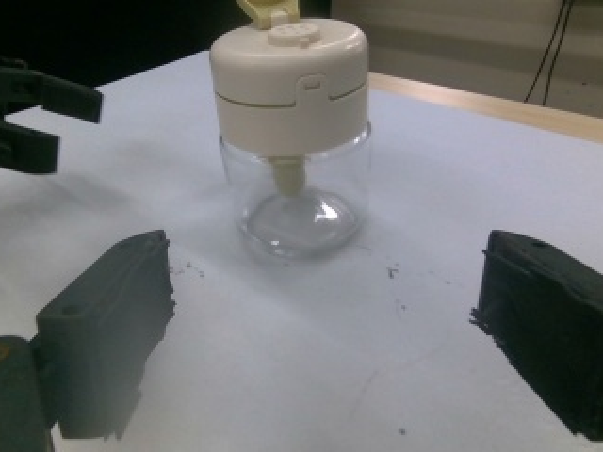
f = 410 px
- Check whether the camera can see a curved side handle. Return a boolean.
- false
- Give a pixel on a jar, and its distance along the optical axis in centimetres.
- [294, 142], 19.3 cm
- Looking at this photo, is the spot at [500, 145] or the spot at [257, 402] farther from where the picture was taken?
- the spot at [500, 145]
